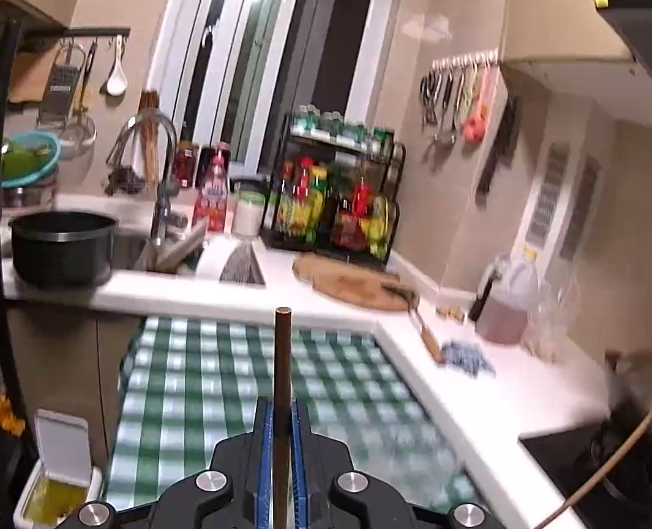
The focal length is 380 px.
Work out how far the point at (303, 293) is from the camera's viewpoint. 34.1 inches.
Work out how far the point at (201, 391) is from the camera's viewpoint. 20.4 inches or so.
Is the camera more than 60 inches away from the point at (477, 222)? Nope
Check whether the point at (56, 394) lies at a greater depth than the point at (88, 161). Nope
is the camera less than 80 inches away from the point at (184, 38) Yep
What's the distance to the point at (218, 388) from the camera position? About 21.3 inches from the camera.
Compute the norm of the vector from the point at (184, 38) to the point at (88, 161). My estimate is 21.6 inches.
